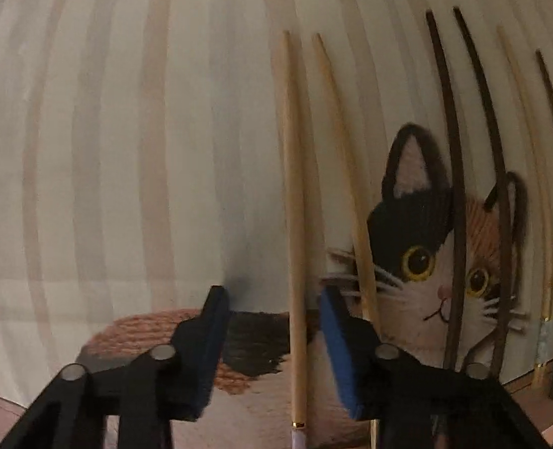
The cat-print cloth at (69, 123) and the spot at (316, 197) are 12 cm apart.
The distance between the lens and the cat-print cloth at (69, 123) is 11 cm.
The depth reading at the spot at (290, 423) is 12 cm.
